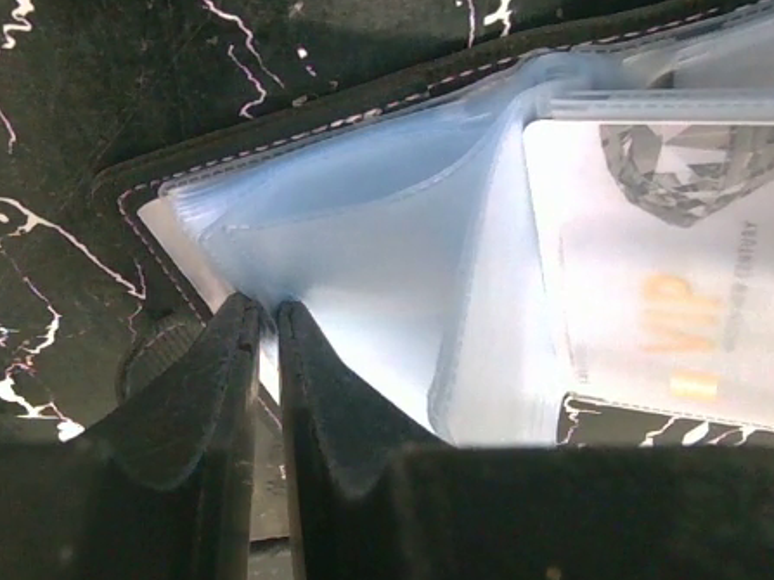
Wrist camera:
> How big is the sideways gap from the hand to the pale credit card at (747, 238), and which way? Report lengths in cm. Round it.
8 cm to the right.
